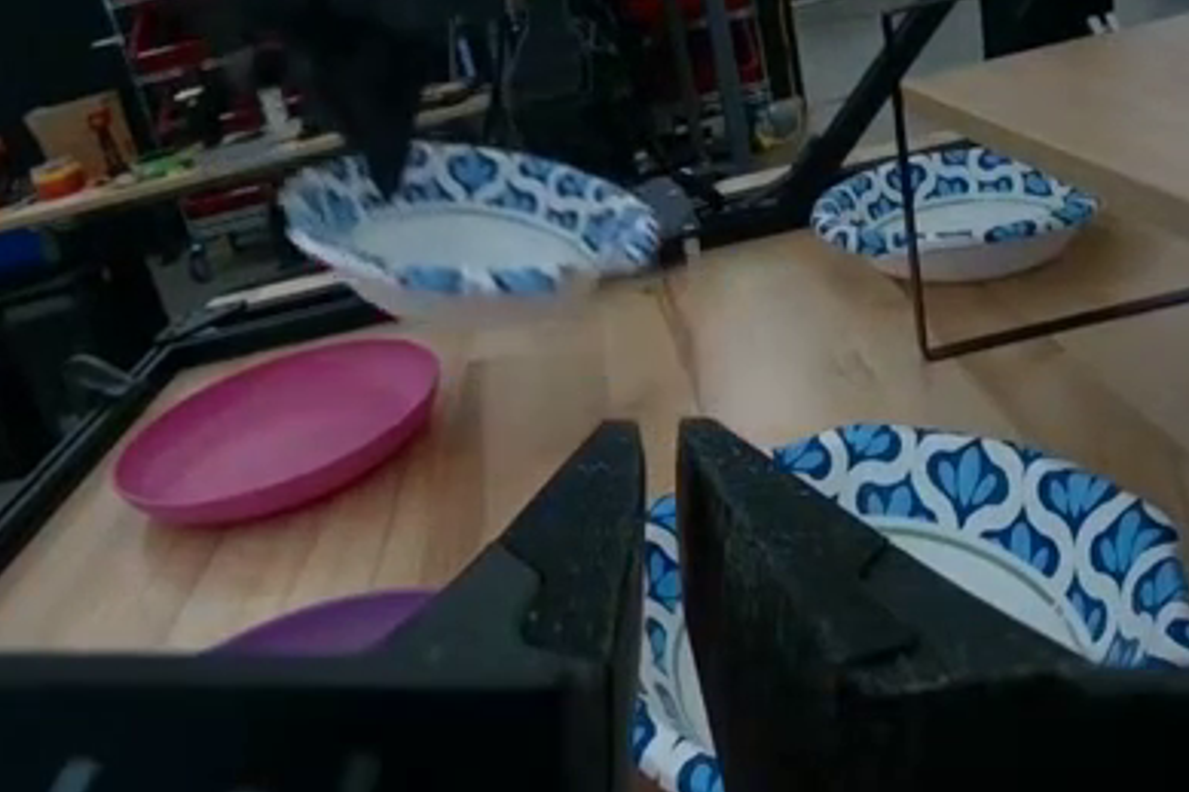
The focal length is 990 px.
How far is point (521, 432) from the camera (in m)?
0.55
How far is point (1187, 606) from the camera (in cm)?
27.3
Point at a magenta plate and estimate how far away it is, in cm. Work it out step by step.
Position in the image: (267, 441)
Edge pixels: (117, 489), (436, 383)
Size in pixels = √((436 - 117)² + (489 - 383)²) = 336 px
Physical size ≈ 18.6 cm
Distance from the camera = focal length × physical size / size in pixels = 990 × 18.6 / 336 = 54.8 cm
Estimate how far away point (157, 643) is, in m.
0.44
